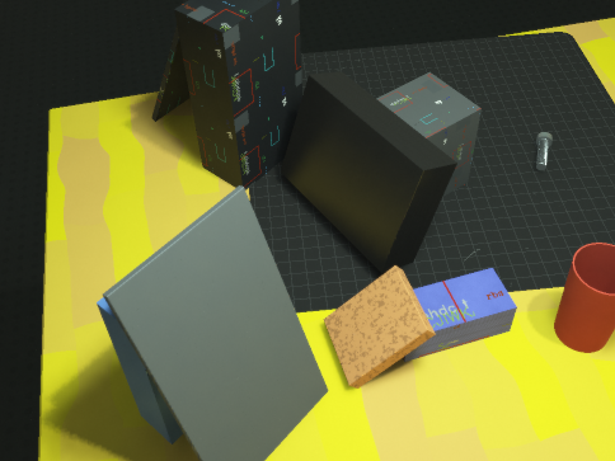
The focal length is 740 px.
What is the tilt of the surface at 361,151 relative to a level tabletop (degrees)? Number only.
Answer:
70
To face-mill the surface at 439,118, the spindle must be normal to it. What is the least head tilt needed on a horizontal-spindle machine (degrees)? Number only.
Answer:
90
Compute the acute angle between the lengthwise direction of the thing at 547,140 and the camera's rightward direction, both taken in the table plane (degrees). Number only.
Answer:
73
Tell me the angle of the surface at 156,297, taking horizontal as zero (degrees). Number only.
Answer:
69
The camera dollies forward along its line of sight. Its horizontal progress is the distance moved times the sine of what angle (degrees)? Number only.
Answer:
41
